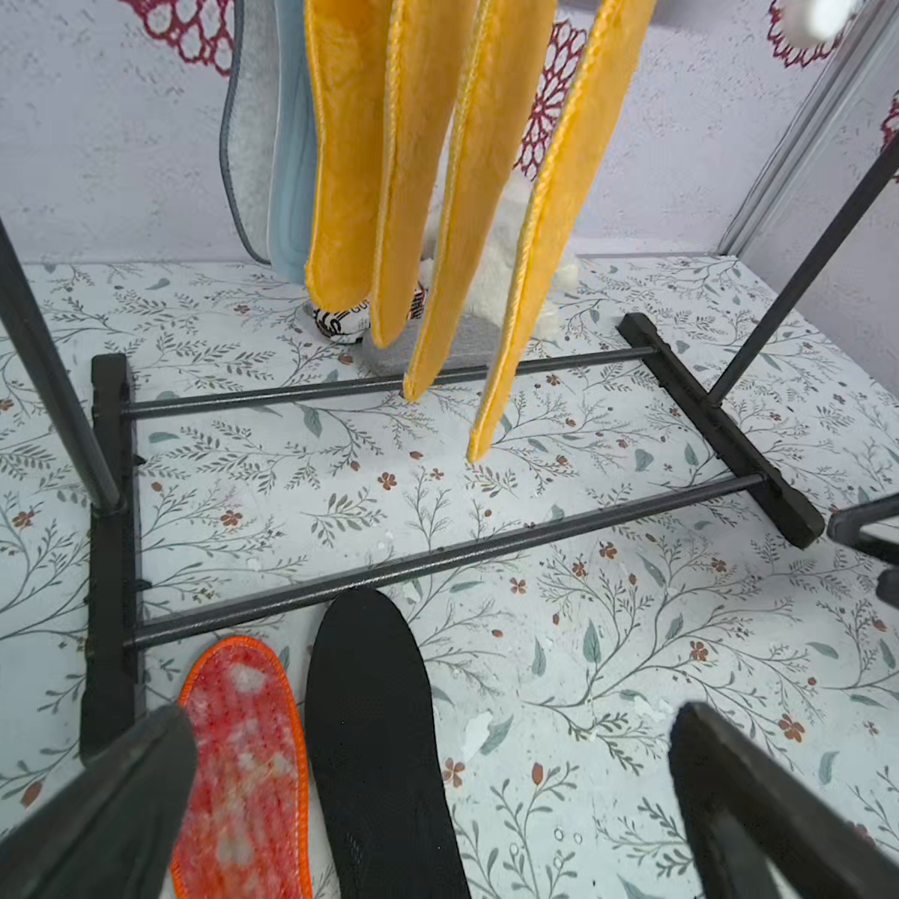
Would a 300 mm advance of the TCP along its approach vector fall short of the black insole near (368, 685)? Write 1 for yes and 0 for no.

0

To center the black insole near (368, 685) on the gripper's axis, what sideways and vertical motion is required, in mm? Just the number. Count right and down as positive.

(-48, 177)

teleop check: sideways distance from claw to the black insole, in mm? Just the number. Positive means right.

-48

